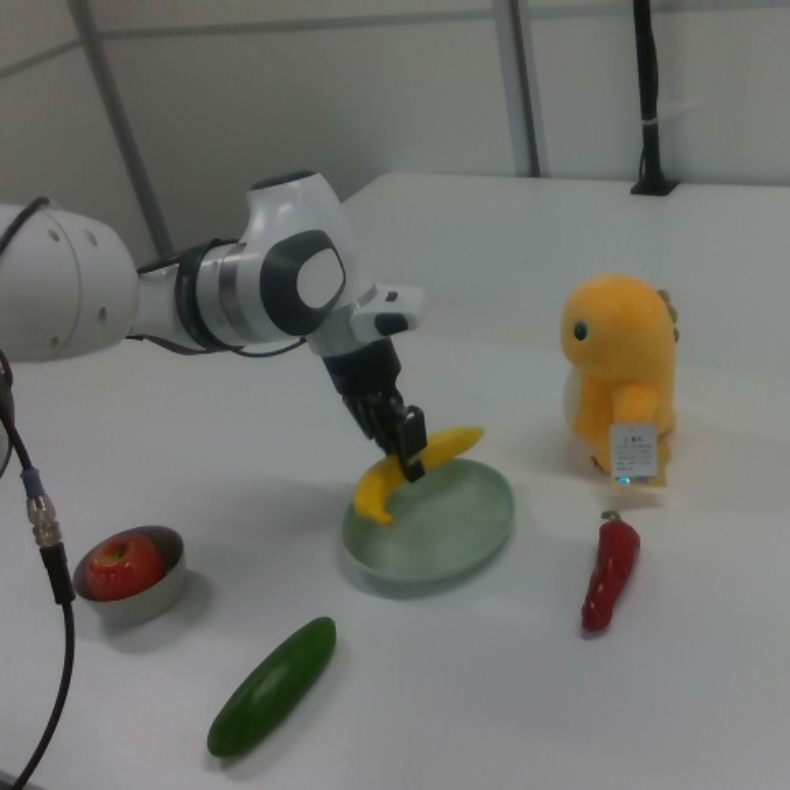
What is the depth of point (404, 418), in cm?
103.5
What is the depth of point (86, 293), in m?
0.679
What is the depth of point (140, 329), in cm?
89.1
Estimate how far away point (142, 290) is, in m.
0.890
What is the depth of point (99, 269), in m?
0.689
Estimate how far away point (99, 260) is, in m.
0.691
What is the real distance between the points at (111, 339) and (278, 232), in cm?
22.8
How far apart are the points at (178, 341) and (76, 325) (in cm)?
25.8
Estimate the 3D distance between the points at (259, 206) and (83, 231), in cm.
25.3
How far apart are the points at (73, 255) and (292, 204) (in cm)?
28.5
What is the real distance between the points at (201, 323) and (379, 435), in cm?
26.4
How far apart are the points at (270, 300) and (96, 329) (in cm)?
20.3
